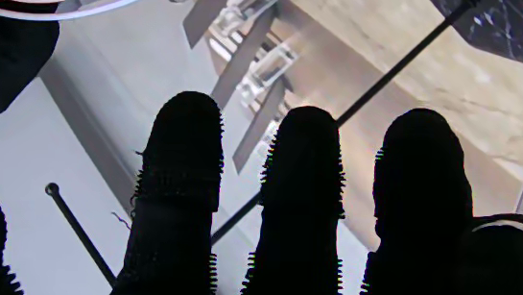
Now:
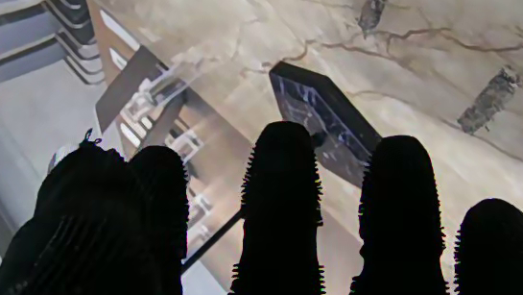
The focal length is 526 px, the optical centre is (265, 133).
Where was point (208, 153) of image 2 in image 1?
[304, 64]
